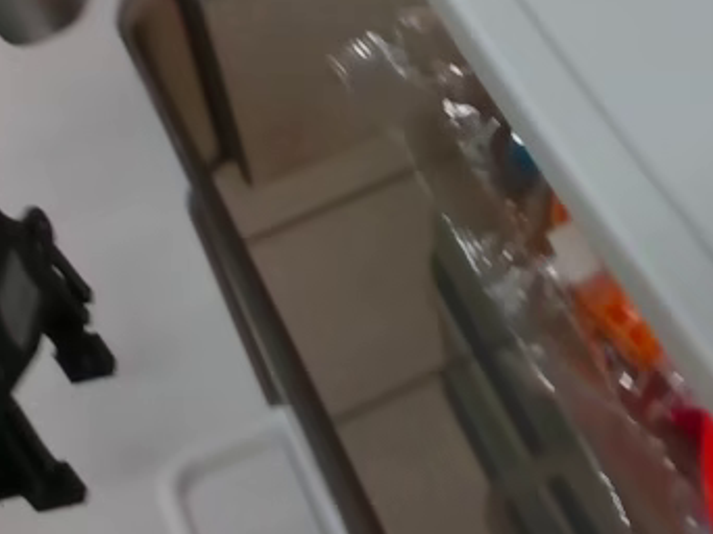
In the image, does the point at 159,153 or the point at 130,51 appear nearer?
the point at 130,51

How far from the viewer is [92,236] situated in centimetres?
61.0

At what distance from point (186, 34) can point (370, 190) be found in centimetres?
7.0

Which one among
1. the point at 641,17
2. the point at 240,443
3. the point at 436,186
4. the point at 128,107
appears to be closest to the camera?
the point at 641,17

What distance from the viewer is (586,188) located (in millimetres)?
264

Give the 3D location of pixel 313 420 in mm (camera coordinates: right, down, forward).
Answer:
(-9, 31, 264)

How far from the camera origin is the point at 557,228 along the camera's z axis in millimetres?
317

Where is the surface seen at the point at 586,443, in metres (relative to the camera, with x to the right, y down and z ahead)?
(0.054, 0.041, 0.304)

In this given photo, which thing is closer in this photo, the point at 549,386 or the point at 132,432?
the point at 549,386

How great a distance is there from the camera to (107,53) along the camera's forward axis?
0.671 metres

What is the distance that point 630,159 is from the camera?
26.7 centimetres

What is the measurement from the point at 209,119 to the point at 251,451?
0.225m

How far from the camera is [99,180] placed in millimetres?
626

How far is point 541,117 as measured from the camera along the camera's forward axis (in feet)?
0.902

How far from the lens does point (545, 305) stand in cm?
31.5

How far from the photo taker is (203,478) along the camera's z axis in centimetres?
54.0

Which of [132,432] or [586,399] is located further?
[132,432]

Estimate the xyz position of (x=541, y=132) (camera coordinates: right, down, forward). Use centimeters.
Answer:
(3.9, -2.9, 27.4)

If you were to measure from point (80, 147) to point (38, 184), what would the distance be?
0.092 feet

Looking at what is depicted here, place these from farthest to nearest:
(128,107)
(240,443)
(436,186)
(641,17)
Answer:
(128,107)
(240,443)
(436,186)
(641,17)

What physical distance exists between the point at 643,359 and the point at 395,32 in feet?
0.352

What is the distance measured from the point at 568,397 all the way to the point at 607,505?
0.026 meters
